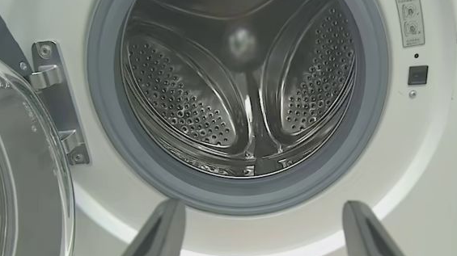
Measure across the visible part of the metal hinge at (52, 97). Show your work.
True size: about 14.1 cm
Endpoints: (37, 42), (72, 164)
Size in pixels = sqrt((72 - 37)^2 + (164 - 42)^2) = 127 px
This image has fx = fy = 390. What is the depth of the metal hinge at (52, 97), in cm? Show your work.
Distance from the camera = focal length * true size / size in pixels = 390 * 14.1 / 127 = 43.3 cm
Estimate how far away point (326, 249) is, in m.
0.549
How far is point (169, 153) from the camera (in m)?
0.488
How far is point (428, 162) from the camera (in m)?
0.485
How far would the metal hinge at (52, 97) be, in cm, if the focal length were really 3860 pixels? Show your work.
Distance from the camera = focal length * true size / size in pixels = 3860 * 14.1 / 127 = 428.6 cm
